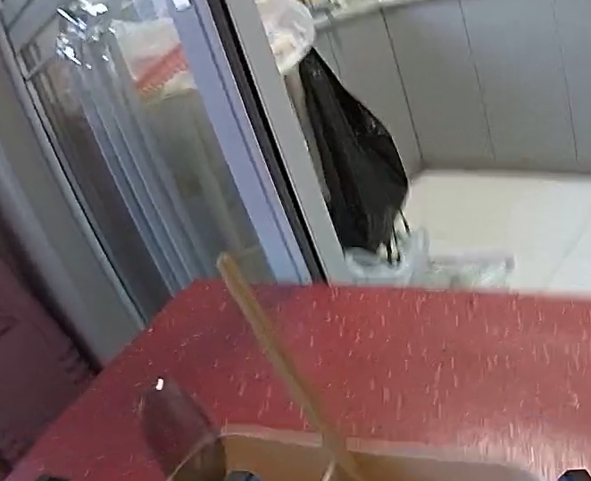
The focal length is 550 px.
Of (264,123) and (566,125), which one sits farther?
(566,125)

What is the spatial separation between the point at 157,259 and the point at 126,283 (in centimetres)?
27.6

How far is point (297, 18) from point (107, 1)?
1.005ft

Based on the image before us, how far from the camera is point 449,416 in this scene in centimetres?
36.2

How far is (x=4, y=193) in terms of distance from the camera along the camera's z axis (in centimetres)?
125.2

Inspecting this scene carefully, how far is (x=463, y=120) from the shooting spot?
6.710ft

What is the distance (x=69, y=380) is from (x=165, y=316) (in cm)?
103.6

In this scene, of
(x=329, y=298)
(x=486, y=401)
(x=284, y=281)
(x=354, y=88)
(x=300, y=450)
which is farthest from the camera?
(x=354, y=88)

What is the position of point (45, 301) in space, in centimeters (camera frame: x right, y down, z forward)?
(-74.7, 14.7, 150.4)

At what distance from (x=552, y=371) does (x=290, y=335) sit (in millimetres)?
258

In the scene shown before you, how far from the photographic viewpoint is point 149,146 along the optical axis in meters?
0.84

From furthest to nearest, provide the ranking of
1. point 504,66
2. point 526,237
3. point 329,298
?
point 504,66 → point 526,237 → point 329,298

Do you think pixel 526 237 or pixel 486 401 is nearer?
pixel 486 401

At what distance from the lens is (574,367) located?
35.3 cm

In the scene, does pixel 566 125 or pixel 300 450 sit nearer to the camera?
pixel 300 450

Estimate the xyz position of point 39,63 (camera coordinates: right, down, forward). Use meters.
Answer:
(-0.503, -0.354, 0.947)

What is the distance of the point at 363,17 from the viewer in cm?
203.1

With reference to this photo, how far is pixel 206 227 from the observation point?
89.9cm

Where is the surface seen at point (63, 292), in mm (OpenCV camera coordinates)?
(-603, 109, 1330)

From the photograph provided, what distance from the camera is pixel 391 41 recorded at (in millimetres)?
2088

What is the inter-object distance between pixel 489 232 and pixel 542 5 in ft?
2.63

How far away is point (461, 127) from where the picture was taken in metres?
2.07

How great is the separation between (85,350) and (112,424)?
1.13 metres
